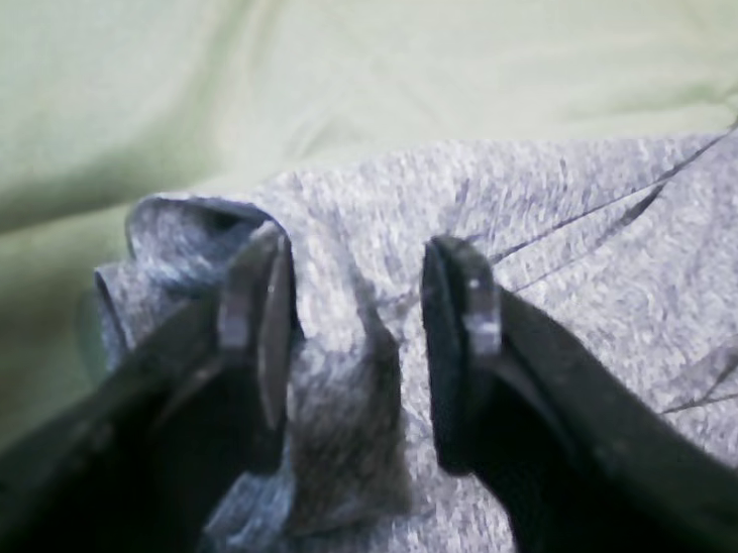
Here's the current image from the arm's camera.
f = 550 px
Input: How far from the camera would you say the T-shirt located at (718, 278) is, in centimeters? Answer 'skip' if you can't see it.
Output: about 18.8 cm
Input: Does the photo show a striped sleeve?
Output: no
